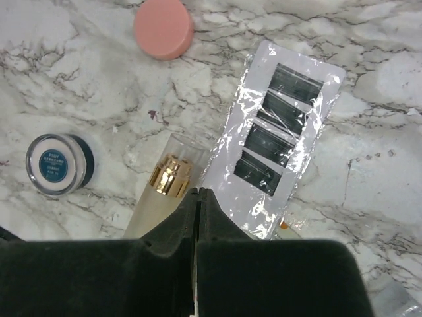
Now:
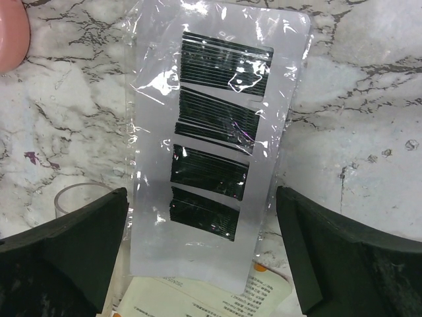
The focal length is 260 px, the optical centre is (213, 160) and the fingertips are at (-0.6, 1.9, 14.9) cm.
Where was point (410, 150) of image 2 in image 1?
[391, 156]
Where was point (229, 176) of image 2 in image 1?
[280, 150]
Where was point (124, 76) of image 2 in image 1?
[235, 79]
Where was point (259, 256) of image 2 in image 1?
[285, 215]
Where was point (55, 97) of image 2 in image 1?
[187, 81]
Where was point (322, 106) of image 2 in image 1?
[344, 119]
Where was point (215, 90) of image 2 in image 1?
[286, 97]
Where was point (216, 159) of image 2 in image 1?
[276, 138]
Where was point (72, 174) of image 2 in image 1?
[175, 131]
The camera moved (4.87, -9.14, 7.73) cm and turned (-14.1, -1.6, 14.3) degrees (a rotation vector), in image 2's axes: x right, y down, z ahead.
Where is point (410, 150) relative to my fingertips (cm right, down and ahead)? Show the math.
Same point in image 1: (391, 156)
Lens distortion: small
With the camera's turn undone = (391, 156) rotated by (14.1, 1.6, -14.3) degrees = (397, 41)
Shift in y = 41 − 150 = -109 px
Pixels from centre = 41 − 160 = -119 px
Depth = (focal length × move down − pixels from centre × move ahead) / shift = (260 × (-9.14) − (-119) × 7.73) / (-109) = (-2376.4 − (-919.87)) / (-109) = -1456.53 / (-109) = 13.4 cm
Right of the camera ≈ 10.4 cm
Down from the camera ≈ -0.5 cm
Offset = (right, down, depth) − fingertips = (10.4, -0.5, 13.4) − (-0.6, 1.9, 14.9) = (11.0, -2.4, -1.5) cm
Is that point where the fingertips would close? no
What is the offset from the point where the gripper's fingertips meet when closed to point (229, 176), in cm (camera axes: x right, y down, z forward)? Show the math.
Same point in image 1: (280, 150)
Lens distortion: small
With the camera's turn undone = (280, 150) rotated by (14.1, 1.6, -14.3) degrees = (278, 66)
Shift in y = 66 − 176 = -110 px
Pixels from centre = 66 − 160 = -94 px
Depth = (focal length × move down − pixels from centre × move ahead) / shift = (260 × (-9.14) − (-94) × 7.73) / (-110) = (-2376.4 − (-726.62)) / (-110) = -1649.78 / (-110) = 15.0 cm
Right of the camera = (x − centre x) × depth / focal length = (229 − 213) × 15.0 / 260 = 0.9 cm
Down from the camera = (y − centre y) × depth / focal length = (176 − 160) × 15.0 / 260 = 0.9 cm
Offset = (right, down, depth) − fingertips = (0.9, 0.9, 15.0) − (-0.6, 1.9, 14.9) = (1.5, -1.0, 0.1) cm
Is that point where the fingertips would close? maybe
